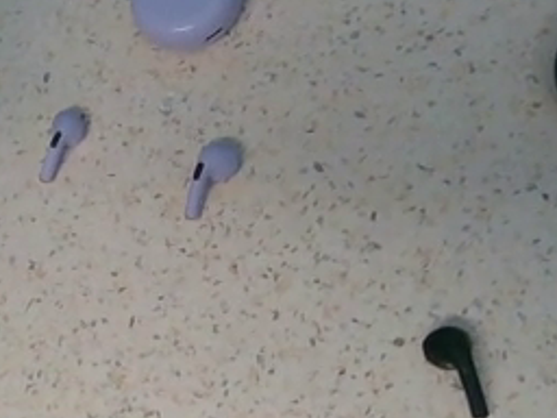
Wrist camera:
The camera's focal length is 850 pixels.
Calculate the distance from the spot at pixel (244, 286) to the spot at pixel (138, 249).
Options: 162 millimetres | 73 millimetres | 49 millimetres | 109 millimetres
49 millimetres
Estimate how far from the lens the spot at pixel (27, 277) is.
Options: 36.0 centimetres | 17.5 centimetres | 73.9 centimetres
36.0 centimetres
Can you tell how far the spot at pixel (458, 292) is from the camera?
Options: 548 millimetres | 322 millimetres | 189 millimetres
322 millimetres
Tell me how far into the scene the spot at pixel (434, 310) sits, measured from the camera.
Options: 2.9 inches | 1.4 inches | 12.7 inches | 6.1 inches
12.7 inches
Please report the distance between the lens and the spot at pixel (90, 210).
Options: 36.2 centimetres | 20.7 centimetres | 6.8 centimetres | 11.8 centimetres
36.2 centimetres
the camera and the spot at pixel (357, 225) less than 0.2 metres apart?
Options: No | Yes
No
